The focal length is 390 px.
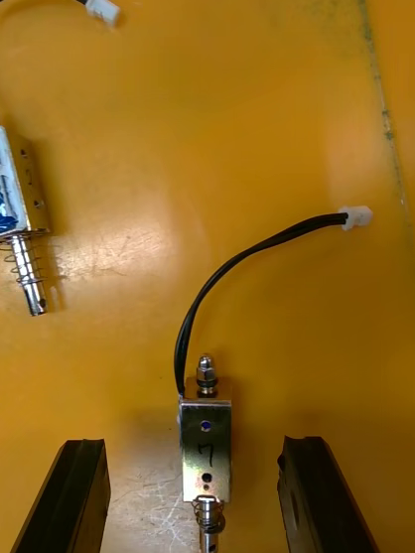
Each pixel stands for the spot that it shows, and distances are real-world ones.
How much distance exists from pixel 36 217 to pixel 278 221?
6.9 centimetres

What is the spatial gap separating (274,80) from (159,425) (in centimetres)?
10.9

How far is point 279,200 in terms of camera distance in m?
0.114

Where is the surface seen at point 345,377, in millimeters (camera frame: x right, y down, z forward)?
(41, 30, 118)

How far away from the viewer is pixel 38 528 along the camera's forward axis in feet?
0.242

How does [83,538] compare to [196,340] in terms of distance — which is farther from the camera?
[196,340]

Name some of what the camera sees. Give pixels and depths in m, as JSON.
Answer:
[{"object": "black lead", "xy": [220, 274], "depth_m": 0.106}]

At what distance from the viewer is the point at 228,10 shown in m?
0.110

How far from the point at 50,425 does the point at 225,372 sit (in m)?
0.058

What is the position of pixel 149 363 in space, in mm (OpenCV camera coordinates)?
(-18, 27, 120)

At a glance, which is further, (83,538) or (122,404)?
(122,404)

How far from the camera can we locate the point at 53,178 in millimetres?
115

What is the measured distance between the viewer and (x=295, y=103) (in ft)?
0.367

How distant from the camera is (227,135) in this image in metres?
0.113

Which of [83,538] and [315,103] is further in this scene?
[315,103]

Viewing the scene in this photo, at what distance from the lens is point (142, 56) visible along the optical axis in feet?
0.367

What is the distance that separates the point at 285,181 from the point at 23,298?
0.087 meters

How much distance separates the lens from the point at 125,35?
0.111m
